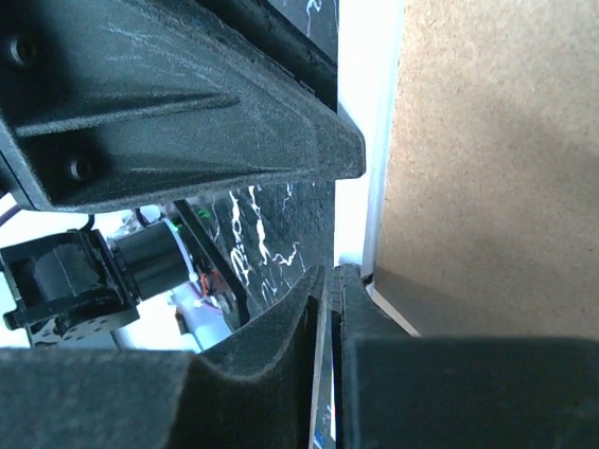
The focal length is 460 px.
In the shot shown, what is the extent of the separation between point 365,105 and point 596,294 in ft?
0.232

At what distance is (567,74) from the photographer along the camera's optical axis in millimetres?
75

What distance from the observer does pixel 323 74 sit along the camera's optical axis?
123 mm

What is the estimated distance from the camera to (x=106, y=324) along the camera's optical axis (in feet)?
1.278

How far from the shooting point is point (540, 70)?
7.9 centimetres

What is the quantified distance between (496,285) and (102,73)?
10.7cm

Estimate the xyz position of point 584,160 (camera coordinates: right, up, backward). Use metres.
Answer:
(0.052, 0.012, -0.078)

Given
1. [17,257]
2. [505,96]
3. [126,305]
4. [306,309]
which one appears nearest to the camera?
[505,96]

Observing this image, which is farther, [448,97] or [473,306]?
[473,306]

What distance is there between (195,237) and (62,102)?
30.5 centimetres

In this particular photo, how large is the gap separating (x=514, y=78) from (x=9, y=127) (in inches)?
4.22

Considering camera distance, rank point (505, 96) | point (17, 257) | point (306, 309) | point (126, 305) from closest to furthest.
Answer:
point (505, 96)
point (306, 309)
point (17, 257)
point (126, 305)

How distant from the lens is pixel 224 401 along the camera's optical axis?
4.6 centimetres

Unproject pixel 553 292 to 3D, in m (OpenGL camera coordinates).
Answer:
(0.056, -0.015, -0.095)

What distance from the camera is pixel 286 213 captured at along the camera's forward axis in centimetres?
22.2

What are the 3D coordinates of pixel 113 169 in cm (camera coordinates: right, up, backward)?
(-4.9, 1.5, -12.8)

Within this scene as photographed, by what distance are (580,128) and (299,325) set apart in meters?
0.065

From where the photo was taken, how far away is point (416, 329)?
15.2 centimetres

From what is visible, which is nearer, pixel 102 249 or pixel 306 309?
pixel 306 309

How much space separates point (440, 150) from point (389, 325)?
46 millimetres

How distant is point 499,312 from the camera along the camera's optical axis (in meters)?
0.112

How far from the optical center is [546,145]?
0.274ft

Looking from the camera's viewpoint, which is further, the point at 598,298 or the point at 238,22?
the point at 238,22
